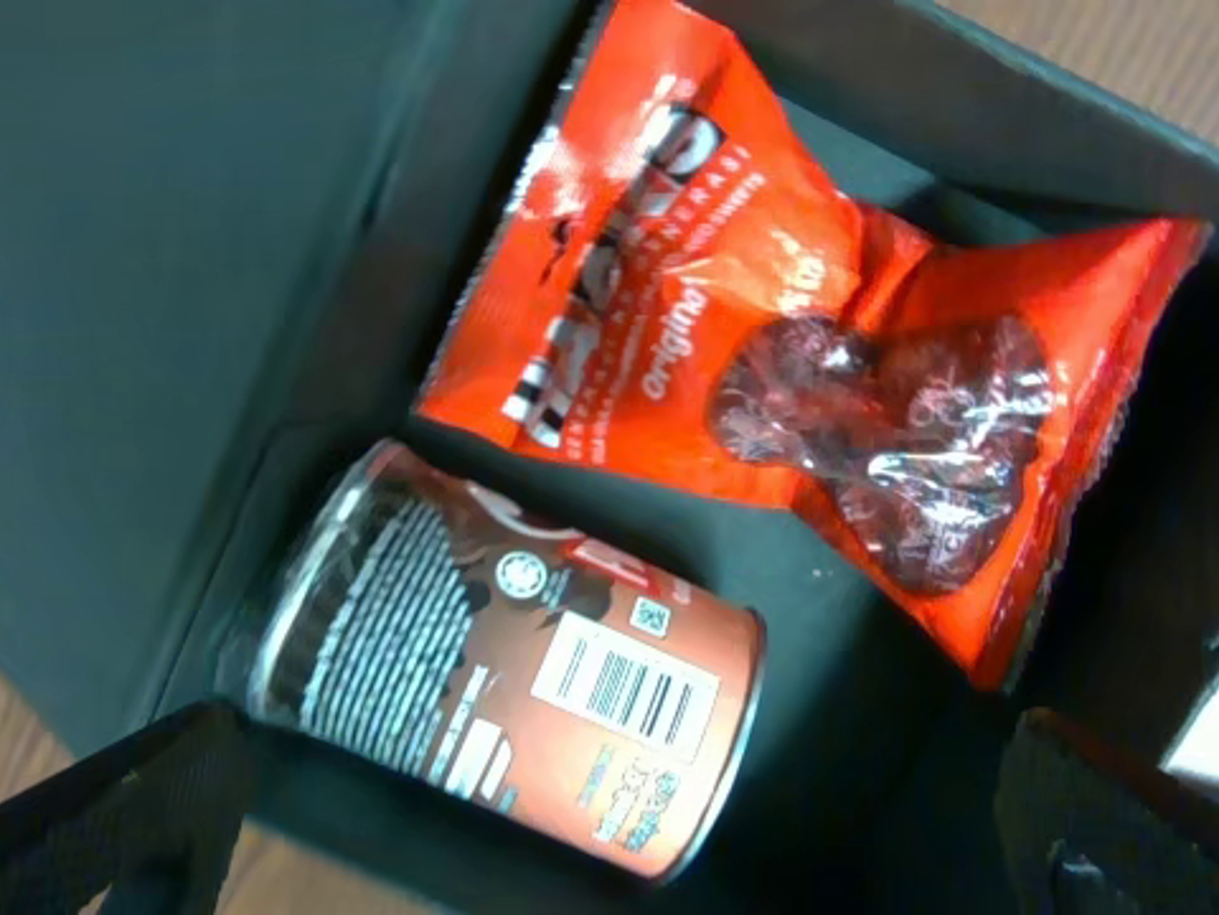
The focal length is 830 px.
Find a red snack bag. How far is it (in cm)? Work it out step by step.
Position in the image: (725, 341)
Edge pixels: (517, 198), (1099, 459)
Apparent size = √((1099 - 517)² + (459 - 198)²) = 638 px
True size ≈ 13.8 cm
Depth = focal length · true size / apparent size = 830 · 13.8 / 638 = 18.0 cm
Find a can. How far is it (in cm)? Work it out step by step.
Position in the image: (488, 651)
Edge pixels: (290, 562), (732, 773)
Apparent size = √((732 - 290)² + (773 - 562)²) = 490 px
True size ≈ 10.3 cm
Depth = focal length · true size / apparent size = 830 · 10.3 / 490 = 17.4 cm
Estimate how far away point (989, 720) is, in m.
0.215
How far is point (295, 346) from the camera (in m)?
0.158
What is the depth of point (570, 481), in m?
0.234
